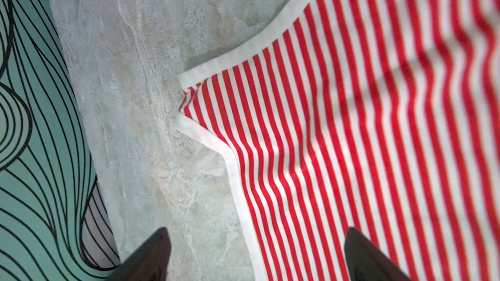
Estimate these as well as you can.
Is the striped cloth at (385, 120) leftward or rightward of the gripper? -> right
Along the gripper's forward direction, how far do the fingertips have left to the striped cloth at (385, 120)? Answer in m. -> 0.061
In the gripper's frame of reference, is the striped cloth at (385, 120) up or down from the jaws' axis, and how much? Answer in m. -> up by 0.021
